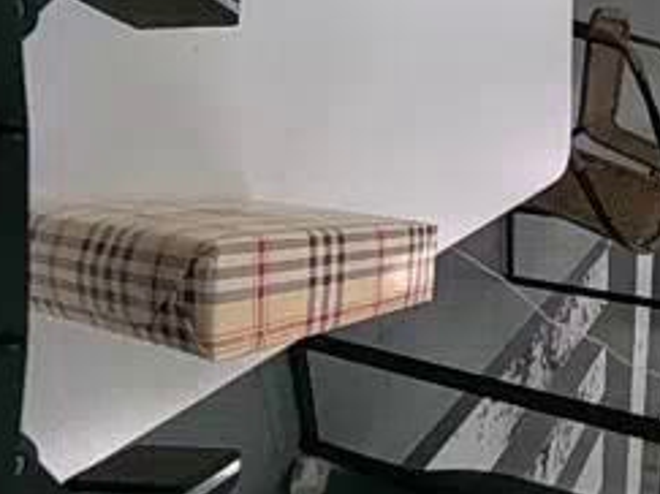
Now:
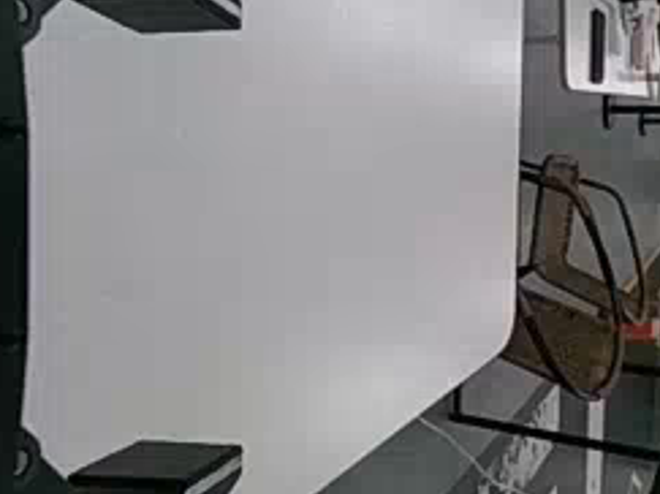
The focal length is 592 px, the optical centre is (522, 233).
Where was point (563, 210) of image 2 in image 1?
[613, 66]
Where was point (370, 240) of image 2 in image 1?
[431, 43]
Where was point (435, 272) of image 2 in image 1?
[494, 88]
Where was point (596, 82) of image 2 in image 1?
out of view
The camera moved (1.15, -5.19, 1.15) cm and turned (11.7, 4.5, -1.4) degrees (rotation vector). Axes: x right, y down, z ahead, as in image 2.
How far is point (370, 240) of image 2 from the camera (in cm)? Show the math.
Same point in image 1: (431, 43)
Lens distortion: small
Without the rotation = (431, 43) rotated by (-11.7, -4.5, 1.4) degrees = (391, 165)
Parallax in y = 165 − 240 = -75 px
Pixels from centre = 165 − 233 = -68 px
Depth = (focal length × move down − pixels from centre × move ahead) / parallax = (592 × (-5.19) − (-68) × 1.15) / (-75) = (-3072.48 − (-78.2)) / (-75) = -2994.28 / (-75) = 39.9 cm
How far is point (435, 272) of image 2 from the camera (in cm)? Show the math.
Same point in image 1: (494, 88)
Lens distortion: small
Without the rotation = (494, 88) rotated by (-11.7, -4.5, 1.4) degrees = (450, 210)
Parallax in y = 210 − 272 = -62 px
Pixels from centre = 210 − 233 = -23 px
Depth = (focal length × move down − pixels from centre × move ahead) / parallax = (592 × (-5.19) − (-23) × 1.15) / (-62) = (-3072.48 − (-26.45)) / (-62) = -3046.03 / (-62) = 49.1 cm
